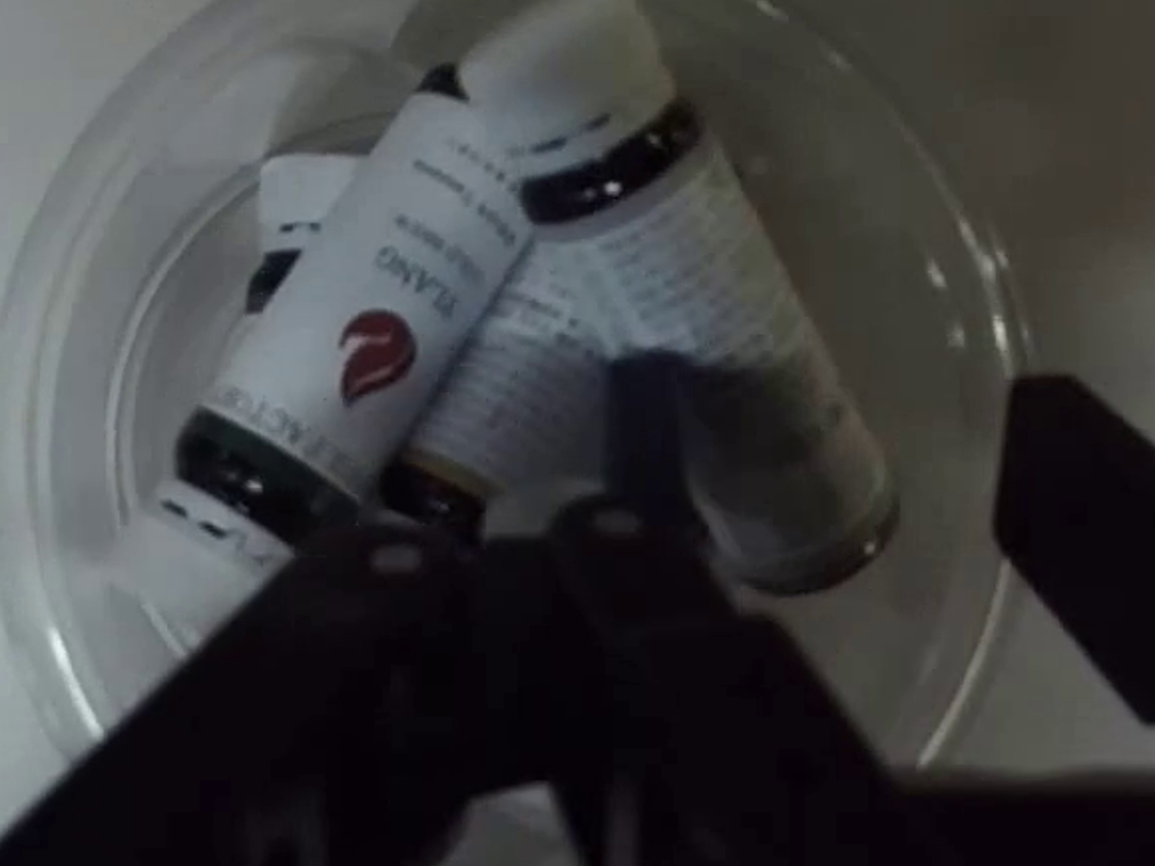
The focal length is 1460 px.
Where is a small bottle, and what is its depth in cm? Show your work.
Location: (337, 363)
Edges: (243, 518), (480, 133)
Size in pixels = √((480 − 243)² + (518 − 133)²) = 452 px
True size ≈ 5.1 cm
Distance = focal length × true size / size in pixels = 1460 × 5.1 / 452 = 16.5 cm
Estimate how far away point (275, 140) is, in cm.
22.2
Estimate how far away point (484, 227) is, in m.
0.165
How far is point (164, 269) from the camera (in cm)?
21.7
